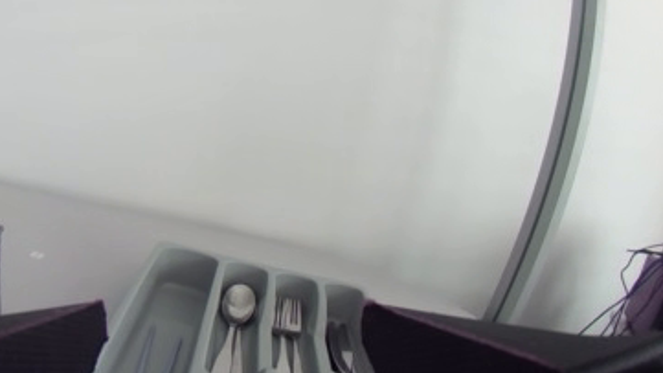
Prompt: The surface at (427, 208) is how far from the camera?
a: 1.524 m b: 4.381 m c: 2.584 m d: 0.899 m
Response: d

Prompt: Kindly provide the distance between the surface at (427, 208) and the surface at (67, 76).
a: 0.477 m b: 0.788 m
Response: b

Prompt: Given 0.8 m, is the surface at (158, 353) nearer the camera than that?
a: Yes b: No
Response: a

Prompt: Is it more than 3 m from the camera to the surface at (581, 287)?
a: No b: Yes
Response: a

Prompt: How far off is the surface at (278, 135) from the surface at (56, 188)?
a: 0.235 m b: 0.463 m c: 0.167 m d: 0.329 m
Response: b

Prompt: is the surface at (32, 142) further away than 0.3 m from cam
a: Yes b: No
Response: a

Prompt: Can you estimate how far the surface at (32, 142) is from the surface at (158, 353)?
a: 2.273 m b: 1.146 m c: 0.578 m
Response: c

